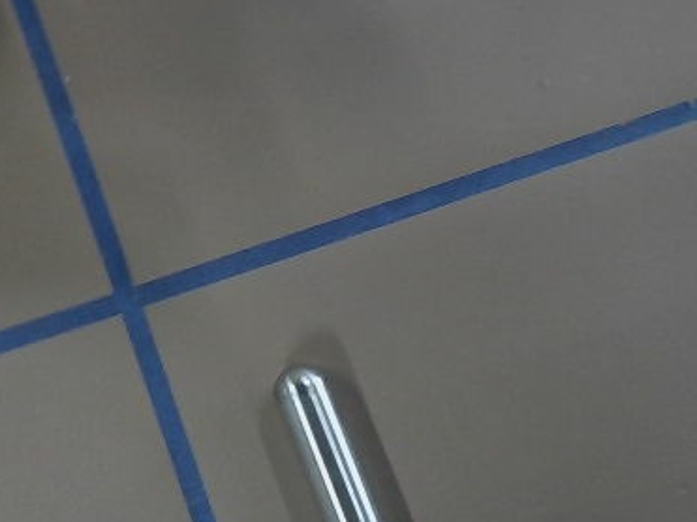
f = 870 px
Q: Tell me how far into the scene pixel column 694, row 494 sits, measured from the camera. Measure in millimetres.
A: 393
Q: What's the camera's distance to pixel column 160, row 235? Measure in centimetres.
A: 38.5
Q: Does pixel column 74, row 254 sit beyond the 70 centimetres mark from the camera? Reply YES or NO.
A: NO.
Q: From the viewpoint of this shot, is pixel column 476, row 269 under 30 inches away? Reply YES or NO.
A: YES.
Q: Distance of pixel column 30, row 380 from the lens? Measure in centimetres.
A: 38.0
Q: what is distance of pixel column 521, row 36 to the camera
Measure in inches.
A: 15.6
